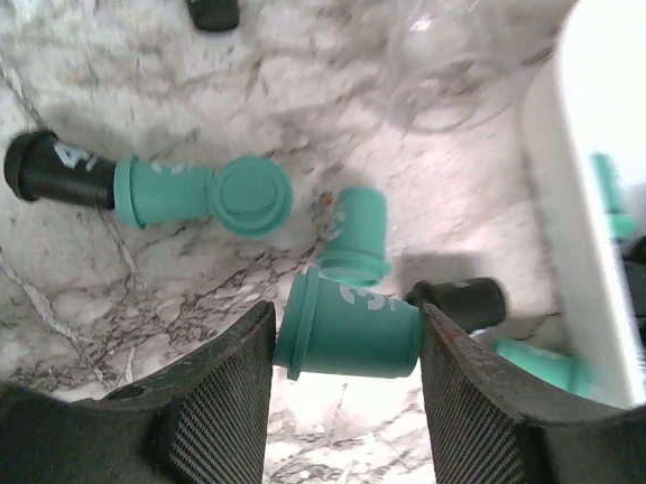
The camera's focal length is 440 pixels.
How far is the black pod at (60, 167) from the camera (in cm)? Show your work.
Physical span ~ 2.7 cm
Opposite edges: (57, 199), (63, 142)
Span in the image = sqrt((63 - 57)**2 + (199 - 142)**2) = 57 px
Depth = focal length * physical span / span in the image = 440 * 2.7 / 57 = 20.8 cm
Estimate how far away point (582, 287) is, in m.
0.195
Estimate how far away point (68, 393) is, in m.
0.220
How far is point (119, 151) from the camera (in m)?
0.230
